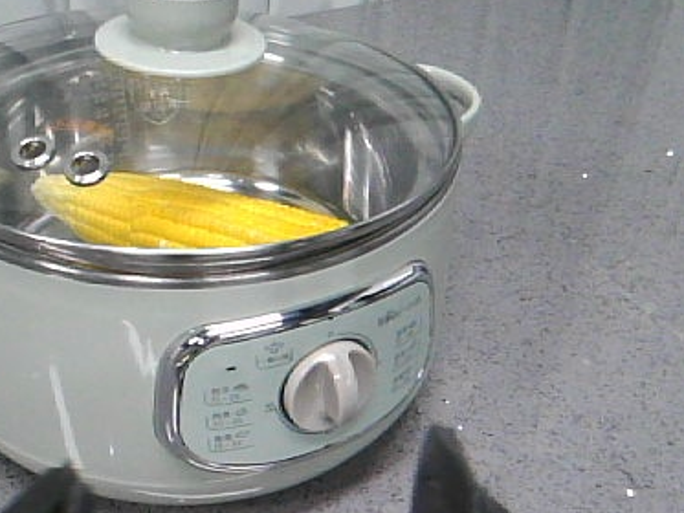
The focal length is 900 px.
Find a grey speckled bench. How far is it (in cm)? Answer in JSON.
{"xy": [673, 207], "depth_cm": 60.1}
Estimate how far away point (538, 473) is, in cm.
41.6
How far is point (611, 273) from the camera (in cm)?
54.1
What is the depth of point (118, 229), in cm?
42.2
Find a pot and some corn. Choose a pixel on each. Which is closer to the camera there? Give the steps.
Pot: pixel (164, 299), depth: about 30.0 cm
Corn: pixel (187, 211), depth: about 41.0 cm
Comparison: 30.0 < 41.0
Closer to the camera: pot
